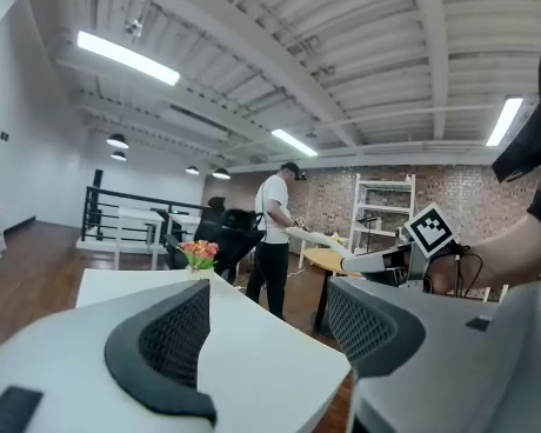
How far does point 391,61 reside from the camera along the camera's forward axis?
1.357 metres

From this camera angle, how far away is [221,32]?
41.26 inches

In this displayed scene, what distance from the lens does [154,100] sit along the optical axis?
2856 mm

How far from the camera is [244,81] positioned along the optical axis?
223.4 centimetres

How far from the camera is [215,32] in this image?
1045 mm

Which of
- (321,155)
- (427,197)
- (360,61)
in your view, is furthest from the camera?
(321,155)

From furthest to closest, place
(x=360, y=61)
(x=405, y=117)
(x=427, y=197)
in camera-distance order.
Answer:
1. (x=427, y=197)
2. (x=405, y=117)
3. (x=360, y=61)

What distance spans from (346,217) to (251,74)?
11.152ft

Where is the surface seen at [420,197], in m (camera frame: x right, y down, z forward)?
(2.901, -0.297, 2.826)

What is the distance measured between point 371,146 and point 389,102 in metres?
0.932

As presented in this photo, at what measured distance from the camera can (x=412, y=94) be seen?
1767 millimetres

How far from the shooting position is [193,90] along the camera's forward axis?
250.5 centimetres

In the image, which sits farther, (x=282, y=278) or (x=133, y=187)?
(x=133, y=187)

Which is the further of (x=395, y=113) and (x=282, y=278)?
(x=395, y=113)

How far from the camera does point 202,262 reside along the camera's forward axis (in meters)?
0.723

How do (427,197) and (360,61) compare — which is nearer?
(360,61)

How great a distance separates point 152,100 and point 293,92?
3.096 m

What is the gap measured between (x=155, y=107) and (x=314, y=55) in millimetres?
3572

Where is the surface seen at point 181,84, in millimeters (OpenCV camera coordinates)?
(-1528, -2209, 2323)

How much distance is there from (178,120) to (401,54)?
3959 millimetres

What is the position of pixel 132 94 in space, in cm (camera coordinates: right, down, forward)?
(-287.0, -241.2, 256.1)

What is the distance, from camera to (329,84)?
2034 millimetres

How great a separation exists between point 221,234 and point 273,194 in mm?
521
